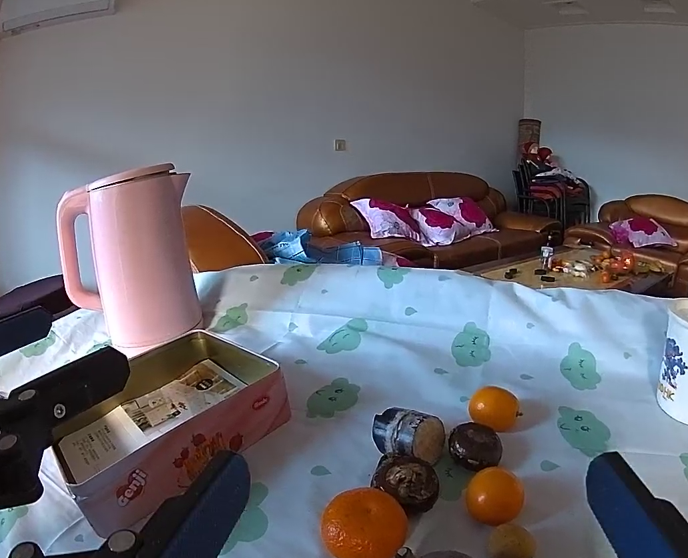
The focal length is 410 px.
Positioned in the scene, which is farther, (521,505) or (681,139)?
(681,139)

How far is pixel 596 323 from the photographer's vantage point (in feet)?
1.25

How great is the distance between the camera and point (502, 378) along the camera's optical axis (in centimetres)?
36.3

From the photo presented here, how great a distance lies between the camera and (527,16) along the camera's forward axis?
353.7 centimetres

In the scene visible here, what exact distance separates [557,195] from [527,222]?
1.897ft

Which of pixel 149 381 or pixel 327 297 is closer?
pixel 149 381

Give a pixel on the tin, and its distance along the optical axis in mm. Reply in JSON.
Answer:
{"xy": [199, 451], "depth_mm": 263}

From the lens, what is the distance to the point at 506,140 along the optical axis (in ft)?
13.54

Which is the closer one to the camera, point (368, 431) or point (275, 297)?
point (368, 431)

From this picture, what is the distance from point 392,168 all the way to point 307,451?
3.29 metres

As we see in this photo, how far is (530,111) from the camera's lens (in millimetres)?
4162

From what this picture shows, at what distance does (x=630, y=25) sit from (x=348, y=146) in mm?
3322

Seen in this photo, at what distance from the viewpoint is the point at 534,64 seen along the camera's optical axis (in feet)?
13.01

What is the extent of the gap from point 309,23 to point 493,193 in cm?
232.6

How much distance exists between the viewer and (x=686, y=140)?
275.6 cm

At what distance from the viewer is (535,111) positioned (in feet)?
13.49

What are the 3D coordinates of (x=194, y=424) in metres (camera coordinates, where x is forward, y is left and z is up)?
(0.261, 0.108, -0.097)

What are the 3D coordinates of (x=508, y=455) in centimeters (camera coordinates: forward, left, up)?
(25.9, -11.7, -12.7)
